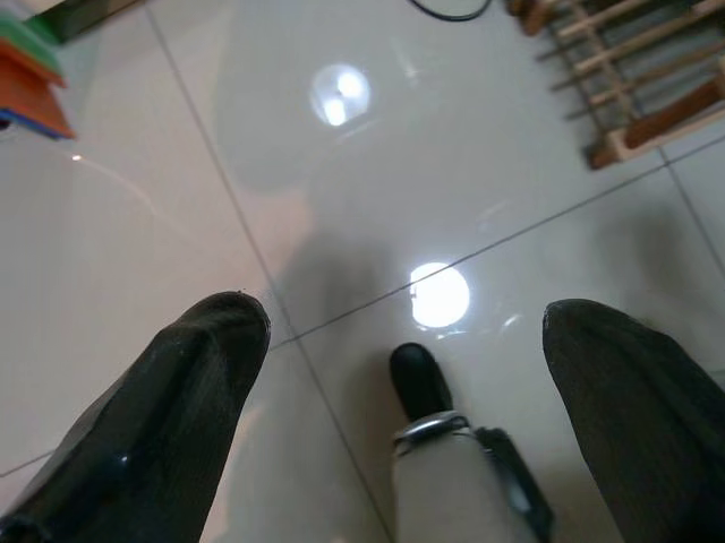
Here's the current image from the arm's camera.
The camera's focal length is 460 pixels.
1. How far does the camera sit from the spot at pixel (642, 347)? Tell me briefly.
74 mm or so.
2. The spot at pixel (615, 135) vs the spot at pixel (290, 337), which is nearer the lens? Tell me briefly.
The spot at pixel (615, 135), I think.
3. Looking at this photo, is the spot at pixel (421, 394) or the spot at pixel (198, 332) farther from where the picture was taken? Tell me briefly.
I'd go with the spot at pixel (421, 394).
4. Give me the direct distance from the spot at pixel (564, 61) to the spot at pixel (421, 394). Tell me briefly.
About 518 mm, straight-line.
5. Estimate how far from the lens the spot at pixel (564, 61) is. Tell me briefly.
Close to 647 mm.
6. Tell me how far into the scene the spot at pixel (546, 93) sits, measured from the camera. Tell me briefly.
Roughly 651 mm from the viewpoint.
